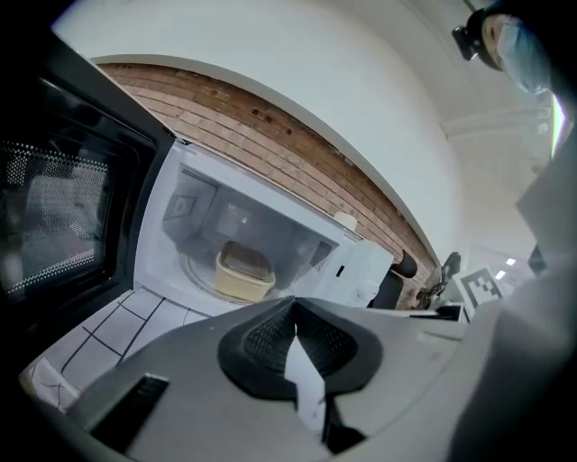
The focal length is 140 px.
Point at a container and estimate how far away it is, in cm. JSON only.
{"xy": [244, 273], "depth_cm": 22.5}
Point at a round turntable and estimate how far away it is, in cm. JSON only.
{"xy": [195, 275], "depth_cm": 21.1}
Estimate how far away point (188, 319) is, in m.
0.171
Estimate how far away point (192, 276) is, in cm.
20.4
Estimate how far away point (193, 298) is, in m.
0.180
